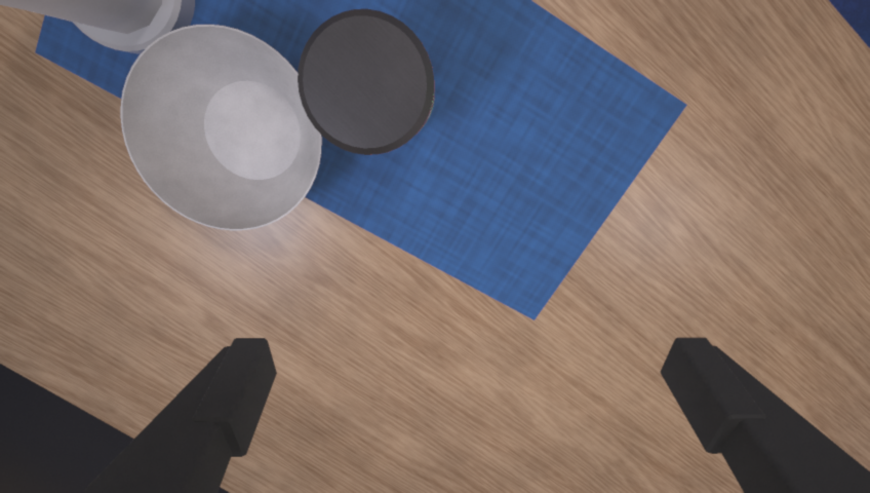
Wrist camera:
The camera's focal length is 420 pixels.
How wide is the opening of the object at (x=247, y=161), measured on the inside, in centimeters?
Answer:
13
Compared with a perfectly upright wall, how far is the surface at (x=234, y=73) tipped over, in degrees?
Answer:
37
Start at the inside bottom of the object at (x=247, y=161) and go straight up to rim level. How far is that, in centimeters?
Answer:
5
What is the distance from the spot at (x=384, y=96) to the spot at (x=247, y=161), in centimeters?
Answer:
17
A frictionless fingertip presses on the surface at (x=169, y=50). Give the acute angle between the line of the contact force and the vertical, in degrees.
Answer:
67
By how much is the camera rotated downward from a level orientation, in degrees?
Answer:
73
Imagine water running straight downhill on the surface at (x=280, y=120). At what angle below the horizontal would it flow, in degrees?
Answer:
0
